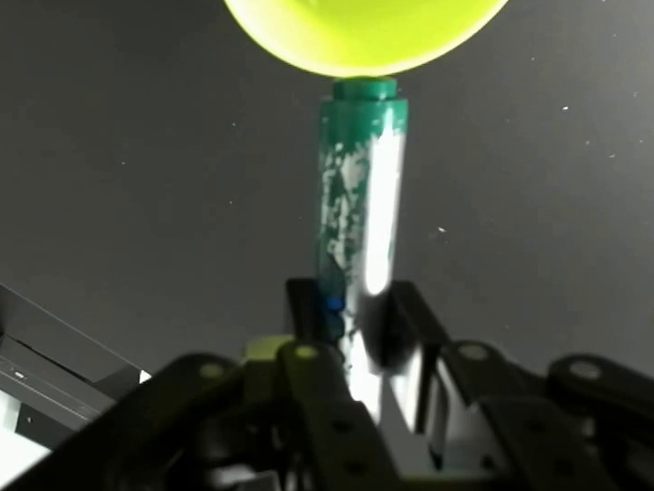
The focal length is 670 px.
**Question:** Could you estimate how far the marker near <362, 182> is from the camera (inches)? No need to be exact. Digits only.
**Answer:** 6

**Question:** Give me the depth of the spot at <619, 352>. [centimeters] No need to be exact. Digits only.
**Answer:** 51

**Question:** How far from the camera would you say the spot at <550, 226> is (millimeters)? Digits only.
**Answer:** 409

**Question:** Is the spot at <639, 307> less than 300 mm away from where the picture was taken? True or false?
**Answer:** false

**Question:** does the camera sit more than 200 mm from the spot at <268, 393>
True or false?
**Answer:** false

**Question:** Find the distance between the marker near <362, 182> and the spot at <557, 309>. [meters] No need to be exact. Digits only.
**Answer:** 0.35

